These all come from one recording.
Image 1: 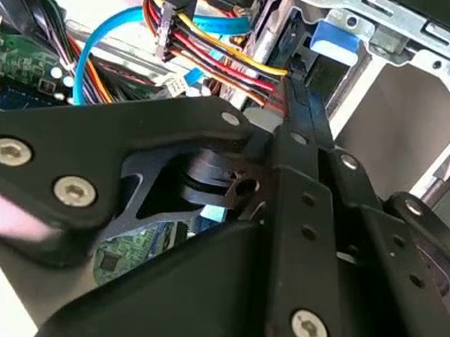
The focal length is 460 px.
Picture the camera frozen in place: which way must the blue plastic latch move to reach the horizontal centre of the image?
left
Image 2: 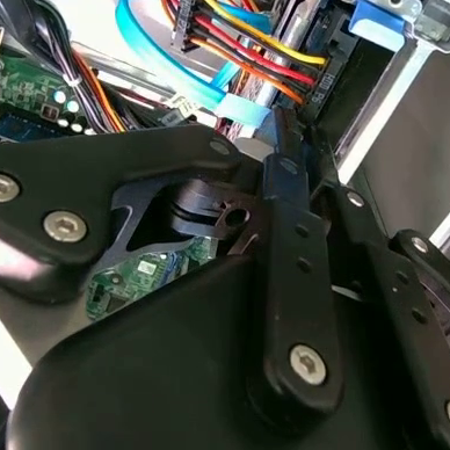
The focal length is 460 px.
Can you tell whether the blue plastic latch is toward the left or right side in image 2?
right
